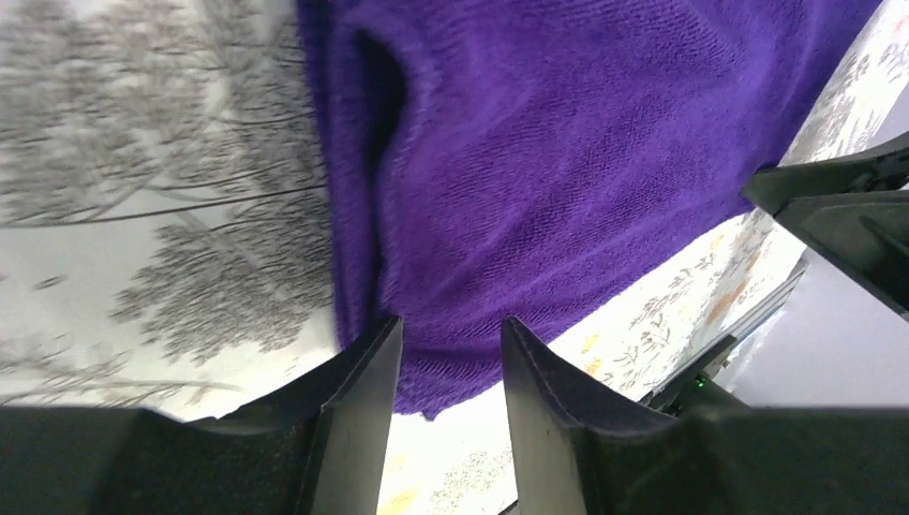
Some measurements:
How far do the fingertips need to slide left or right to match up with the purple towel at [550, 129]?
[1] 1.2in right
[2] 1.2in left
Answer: [1]
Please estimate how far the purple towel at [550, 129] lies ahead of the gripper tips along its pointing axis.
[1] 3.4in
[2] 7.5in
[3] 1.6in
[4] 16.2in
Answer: [3]
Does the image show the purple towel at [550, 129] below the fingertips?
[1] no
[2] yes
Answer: [1]
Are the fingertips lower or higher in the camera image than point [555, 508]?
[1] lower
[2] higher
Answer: [2]
